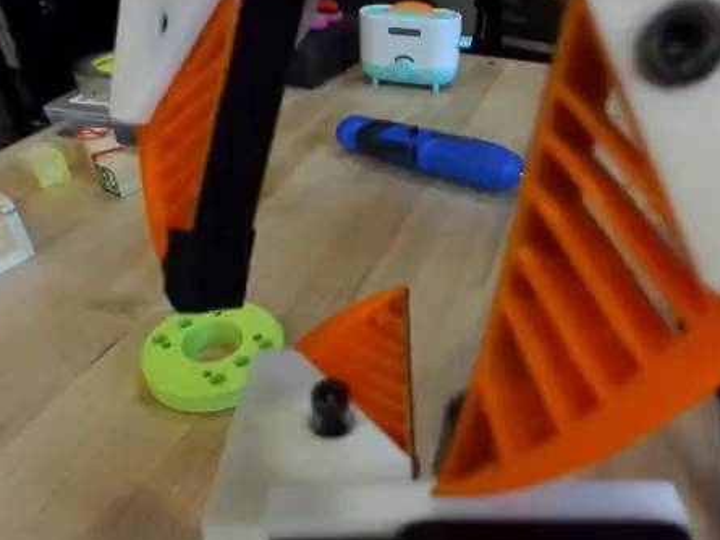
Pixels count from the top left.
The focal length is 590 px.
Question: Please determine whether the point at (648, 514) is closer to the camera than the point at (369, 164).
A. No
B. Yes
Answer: B. Yes

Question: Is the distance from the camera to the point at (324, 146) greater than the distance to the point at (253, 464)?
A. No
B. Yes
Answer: B. Yes

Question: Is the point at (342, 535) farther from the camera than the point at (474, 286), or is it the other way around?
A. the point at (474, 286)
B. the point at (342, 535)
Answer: A. the point at (474, 286)

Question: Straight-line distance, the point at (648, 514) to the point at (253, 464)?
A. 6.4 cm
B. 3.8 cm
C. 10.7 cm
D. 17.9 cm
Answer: A. 6.4 cm

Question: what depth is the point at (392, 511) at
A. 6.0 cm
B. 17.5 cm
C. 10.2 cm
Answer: C. 10.2 cm

